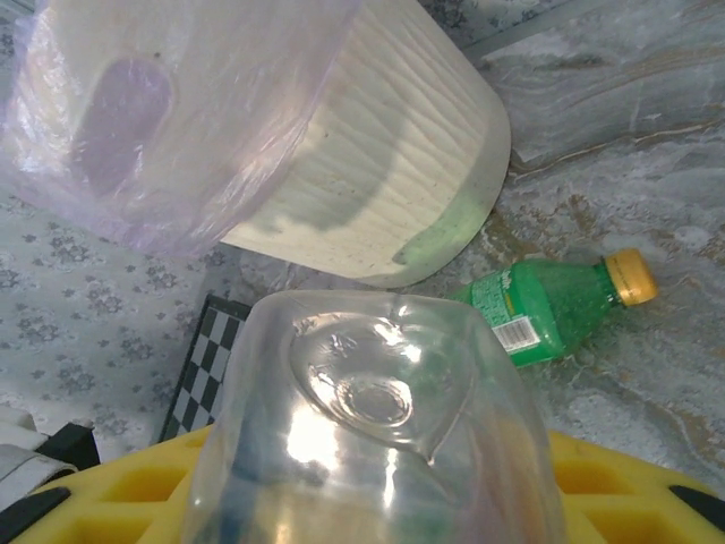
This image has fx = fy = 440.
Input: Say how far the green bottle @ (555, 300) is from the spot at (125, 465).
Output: approximately 22.9 cm
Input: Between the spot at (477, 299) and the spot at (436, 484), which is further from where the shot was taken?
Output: the spot at (477, 299)
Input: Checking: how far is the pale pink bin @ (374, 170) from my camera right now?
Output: approximately 28.2 cm
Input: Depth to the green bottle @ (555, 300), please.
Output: approximately 24.7 cm
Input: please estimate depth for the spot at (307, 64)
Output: approximately 21.8 cm
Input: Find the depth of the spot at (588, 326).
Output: approximately 25.4 cm
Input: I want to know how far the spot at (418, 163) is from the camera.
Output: approximately 29.8 cm
